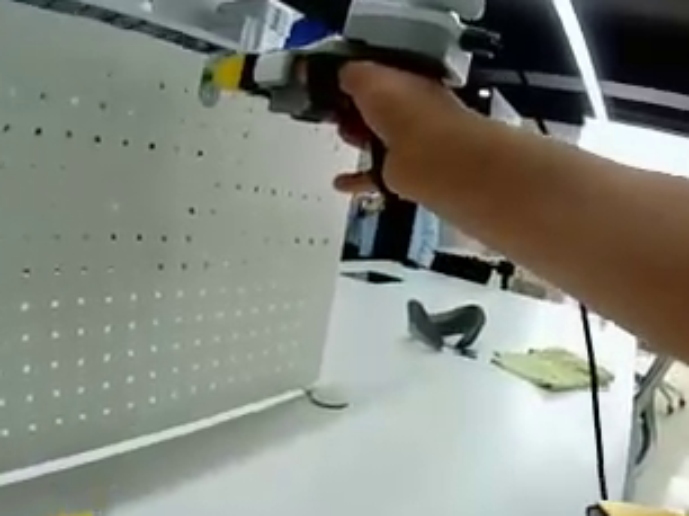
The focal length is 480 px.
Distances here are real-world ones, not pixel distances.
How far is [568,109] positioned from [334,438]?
5.903 metres

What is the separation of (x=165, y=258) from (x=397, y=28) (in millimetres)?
274

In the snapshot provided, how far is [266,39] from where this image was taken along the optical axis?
9.178 ft

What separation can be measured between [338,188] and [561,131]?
19.827 feet

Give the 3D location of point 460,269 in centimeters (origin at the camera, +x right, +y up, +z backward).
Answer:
(55.0, -4.9, -221.6)

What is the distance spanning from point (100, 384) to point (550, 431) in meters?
0.578

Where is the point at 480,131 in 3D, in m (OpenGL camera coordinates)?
(0.068, 0.064, -0.226)

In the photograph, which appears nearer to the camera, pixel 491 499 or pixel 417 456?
pixel 491 499

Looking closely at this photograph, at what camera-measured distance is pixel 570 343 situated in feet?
3.932

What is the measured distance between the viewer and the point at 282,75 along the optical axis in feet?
0.917

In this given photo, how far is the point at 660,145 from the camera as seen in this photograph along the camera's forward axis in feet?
15.528

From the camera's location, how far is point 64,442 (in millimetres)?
338

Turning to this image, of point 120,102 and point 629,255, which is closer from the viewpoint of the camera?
point 629,255

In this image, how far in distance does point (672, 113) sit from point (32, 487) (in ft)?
20.244

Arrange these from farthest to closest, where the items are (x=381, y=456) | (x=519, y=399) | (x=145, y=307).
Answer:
(x=519, y=399)
(x=381, y=456)
(x=145, y=307)

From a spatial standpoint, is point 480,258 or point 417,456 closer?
point 417,456

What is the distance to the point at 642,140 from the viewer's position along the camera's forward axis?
4.865 metres

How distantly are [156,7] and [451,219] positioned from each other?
10.348 ft

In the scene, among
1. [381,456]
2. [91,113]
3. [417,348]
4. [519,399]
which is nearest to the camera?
[91,113]

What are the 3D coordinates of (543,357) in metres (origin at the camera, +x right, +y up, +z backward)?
(0.437, -0.211, -0.963)

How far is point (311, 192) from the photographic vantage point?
1.788 feet

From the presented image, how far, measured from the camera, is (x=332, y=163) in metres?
0.564

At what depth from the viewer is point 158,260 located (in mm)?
395
